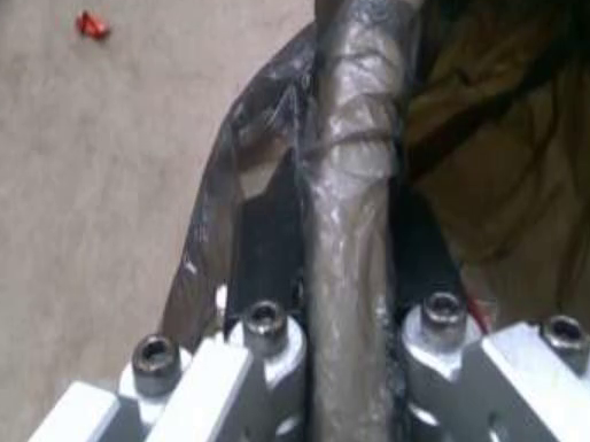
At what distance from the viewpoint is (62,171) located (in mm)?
744

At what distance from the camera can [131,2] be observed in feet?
2.982

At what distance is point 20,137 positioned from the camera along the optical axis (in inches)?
30.70

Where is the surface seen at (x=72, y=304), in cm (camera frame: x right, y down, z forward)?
(-25.3, 7.2, 64.3)

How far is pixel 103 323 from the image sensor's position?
632mm

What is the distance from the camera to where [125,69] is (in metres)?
0.839

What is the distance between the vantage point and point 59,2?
35.89 inches

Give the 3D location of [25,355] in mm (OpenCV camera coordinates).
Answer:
(-294, 110, 616)

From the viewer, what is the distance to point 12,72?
2.749ft

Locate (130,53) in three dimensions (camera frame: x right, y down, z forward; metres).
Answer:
(-0.254, -0.194, 0.855)

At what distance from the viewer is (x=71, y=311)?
0.639 meters

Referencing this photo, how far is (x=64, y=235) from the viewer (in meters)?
0.689
